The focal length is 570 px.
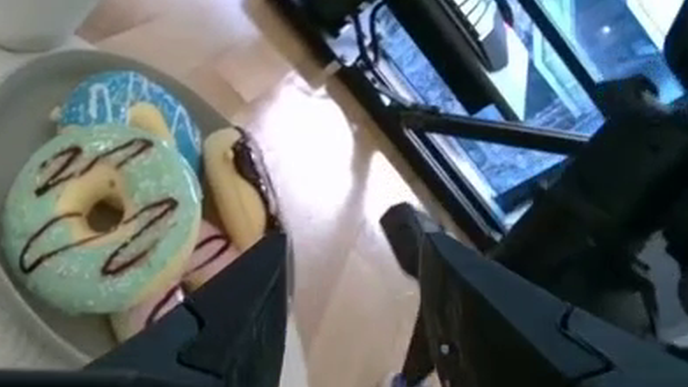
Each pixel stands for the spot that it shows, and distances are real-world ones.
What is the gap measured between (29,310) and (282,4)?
1.515ft

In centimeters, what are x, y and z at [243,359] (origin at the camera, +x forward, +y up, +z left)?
(6.3, -1.8, 1.1)

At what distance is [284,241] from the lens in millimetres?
98

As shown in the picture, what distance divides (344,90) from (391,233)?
0.31 meters

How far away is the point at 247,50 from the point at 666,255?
361 millimetres

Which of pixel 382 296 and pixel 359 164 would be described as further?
pixel 359 164

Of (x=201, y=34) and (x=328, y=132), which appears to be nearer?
(x=201, y=34)

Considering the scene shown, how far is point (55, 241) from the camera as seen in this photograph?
0.756 ft

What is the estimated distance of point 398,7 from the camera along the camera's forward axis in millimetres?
599

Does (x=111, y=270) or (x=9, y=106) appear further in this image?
(x=9, y=106)

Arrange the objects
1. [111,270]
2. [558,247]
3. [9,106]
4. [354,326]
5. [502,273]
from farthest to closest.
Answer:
1. [354,326]
2. [558,247]
3. [9,106]
4. [111,270]
5. [502,273]

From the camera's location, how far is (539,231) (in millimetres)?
328

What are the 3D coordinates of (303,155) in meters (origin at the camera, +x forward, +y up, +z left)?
(0.490, 0.033, 0.036)

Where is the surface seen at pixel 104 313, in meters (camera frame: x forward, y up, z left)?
(0.255, -0.055, 0.110)

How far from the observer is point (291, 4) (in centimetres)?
59.8

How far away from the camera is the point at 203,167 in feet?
1.04

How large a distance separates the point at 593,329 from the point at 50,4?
0.978 ft

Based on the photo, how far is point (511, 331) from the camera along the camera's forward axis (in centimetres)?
7.3

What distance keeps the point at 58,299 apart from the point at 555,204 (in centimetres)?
25.6

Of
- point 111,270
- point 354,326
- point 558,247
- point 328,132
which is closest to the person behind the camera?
point 111,270

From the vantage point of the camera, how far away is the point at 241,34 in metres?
0.52

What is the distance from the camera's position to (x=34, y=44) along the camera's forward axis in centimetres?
29.7

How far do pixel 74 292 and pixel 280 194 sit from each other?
0.709 ft
